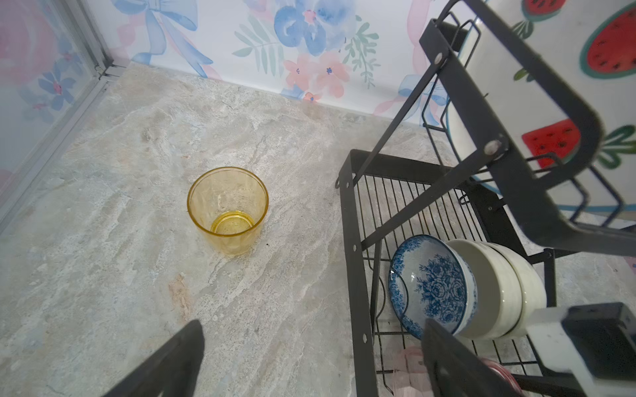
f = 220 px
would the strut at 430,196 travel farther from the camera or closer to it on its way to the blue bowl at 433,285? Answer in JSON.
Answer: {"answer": "farther"}
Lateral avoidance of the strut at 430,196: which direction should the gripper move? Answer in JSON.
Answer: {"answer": "left"}
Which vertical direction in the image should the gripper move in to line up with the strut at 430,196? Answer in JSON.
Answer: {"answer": "up"}
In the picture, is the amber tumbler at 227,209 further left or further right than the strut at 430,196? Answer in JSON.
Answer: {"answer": "left"}
